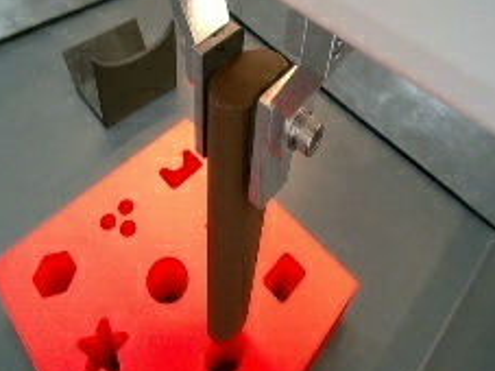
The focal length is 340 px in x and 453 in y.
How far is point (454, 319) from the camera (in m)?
0.333
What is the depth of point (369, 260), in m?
0.368
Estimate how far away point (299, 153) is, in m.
0.442
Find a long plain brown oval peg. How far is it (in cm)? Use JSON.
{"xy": [234, 90], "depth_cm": 12.0}
